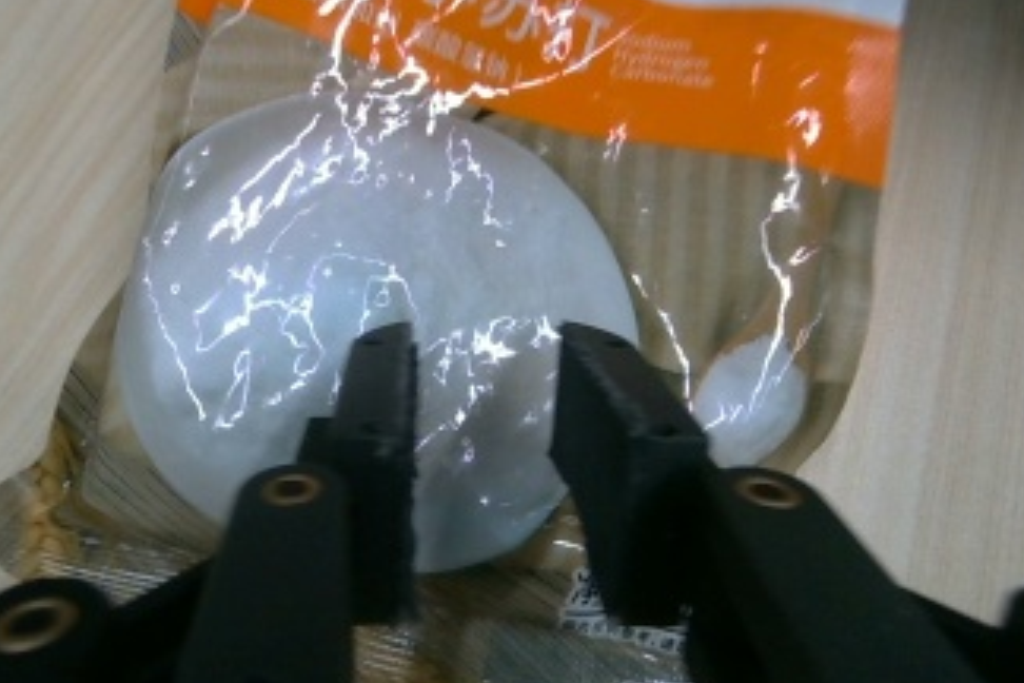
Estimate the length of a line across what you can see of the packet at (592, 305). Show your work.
True span: about 13.3 cm
Opposite edges: (161, 175), (848, 383)
Apparent span = sqrt((848 - 161)^2 + (383 - 175)^2) = 718 px
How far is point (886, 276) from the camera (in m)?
0.15
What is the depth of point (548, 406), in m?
0.10
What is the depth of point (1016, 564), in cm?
13.0
